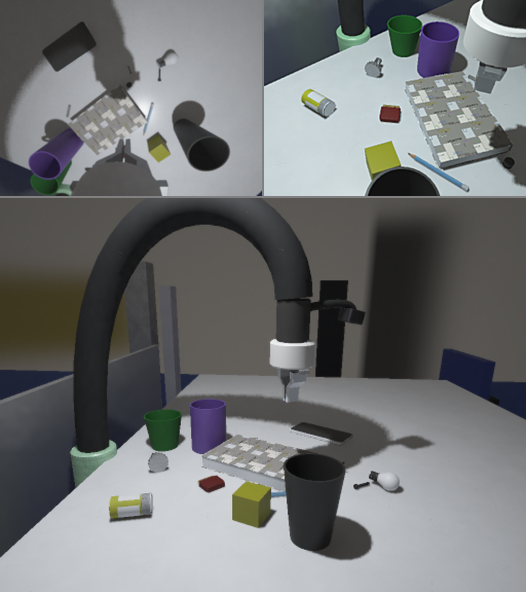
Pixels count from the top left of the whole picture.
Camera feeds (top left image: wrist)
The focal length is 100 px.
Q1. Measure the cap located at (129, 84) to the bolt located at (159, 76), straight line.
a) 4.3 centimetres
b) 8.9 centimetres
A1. b)

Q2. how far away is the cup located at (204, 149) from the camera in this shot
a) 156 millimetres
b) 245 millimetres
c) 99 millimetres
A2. b)

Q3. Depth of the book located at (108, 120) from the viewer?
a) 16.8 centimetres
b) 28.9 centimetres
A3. b)

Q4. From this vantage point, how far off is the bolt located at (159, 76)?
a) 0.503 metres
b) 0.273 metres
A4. b)

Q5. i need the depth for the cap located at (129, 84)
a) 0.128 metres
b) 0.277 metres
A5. b)

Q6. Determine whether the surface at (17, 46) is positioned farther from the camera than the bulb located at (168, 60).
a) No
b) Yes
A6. b)

